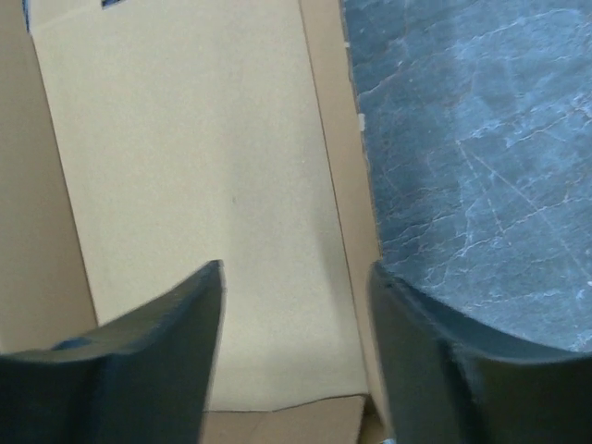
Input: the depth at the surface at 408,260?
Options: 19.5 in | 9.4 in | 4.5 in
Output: 9.4 in
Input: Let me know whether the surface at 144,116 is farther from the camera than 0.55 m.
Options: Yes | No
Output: No
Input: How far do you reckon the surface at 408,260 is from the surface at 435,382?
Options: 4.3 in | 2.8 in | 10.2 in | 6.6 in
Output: 6.6 in
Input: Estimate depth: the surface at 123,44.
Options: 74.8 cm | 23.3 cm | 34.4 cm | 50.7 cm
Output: 23.3 cm
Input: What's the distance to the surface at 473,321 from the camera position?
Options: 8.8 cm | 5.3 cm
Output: 8.8 cm
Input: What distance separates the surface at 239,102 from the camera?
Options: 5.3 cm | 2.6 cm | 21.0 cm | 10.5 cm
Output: 21.0 cm
